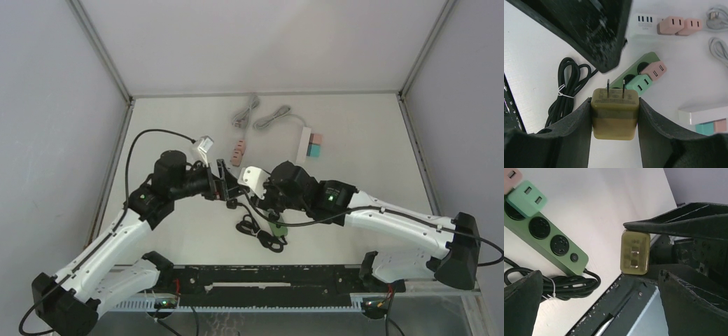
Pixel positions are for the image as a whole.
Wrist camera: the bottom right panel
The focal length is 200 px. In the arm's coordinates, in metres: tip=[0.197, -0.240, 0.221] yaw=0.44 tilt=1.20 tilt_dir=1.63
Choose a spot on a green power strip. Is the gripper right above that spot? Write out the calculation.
Green power strip: pixel (548, 237)
Spot straight below the gripper: (504, 278)
Error right in the picture ≈ 0.057 m
Error up in the picture ≈ 0.068 m
Picture right, in the arm's axes = (cos(yaw), sin(yaw)) = (cos(0.44), sin(0.44)) = (0.905, 0.426)
Picture up, in the arm's axes = (-sin(yaw), cos(yaw)) = (-0.426, 0.905)
Move = error right × picture right + error up × picture up = 0.057 × (0.905, 0.426) + 0.068 × (-0.426, 0.905) = (0.023, 0.086) m
New position = tip + move = (0.197, -0.240) + (0.023, 0.086) = (0.220, -0.154) m
Length of the move = √(0.023² + 0.086²) = 0.089 m
Lined up (within 0.02 m)? 0.089 ≥ 0.02, so no
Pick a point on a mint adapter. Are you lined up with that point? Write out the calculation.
Mint adapter: pixel (526, 199)
Spot straight below the gripper: (504, 278)
Error right in the picture ≈ -0.004 m
Error up in the picture ≈ 0.101 m
Picture right, in the arm's axes = (cos(yaw), sin(yaw)) = (cos(0.44), sin(0.44)) = (0.905, 0.426)
Picture up, in the arm's axes = (-sin(yaw), cos(yaw)) = (-0.426, 0.905)
Move = error right × picture right + error up × picture up = -0.004 × (0.905, 0.426) + 0.101 × (-0.426, 0.905) = (-0.047, 0.090) m
New position = tip + move = (0.197, -0.240) + (-0.047, 0.090) = (0.150, -0.150) m
Length of the move = √((-0.047)² + 0.090²) = 0.102 m
Lined up (within 0.02 m)? 0.102 ≥ 0.02, so no
